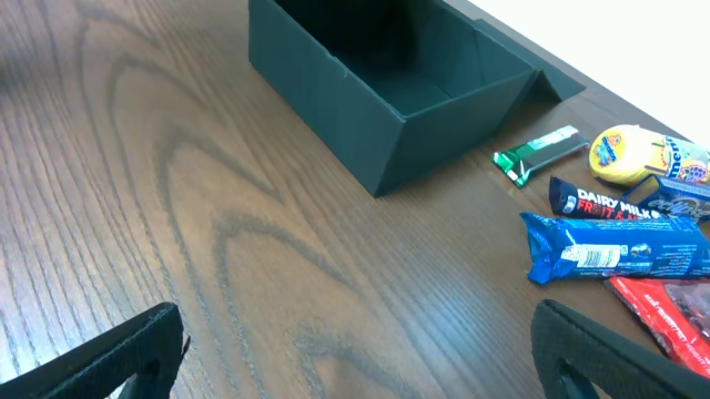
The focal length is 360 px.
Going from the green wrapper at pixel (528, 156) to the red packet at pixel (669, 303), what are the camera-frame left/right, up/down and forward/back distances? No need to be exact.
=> 0.06 meters right, 0.11 meters down and 0.09 meters back
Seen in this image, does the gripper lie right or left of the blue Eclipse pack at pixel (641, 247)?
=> left
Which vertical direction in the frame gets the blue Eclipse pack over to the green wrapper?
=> up
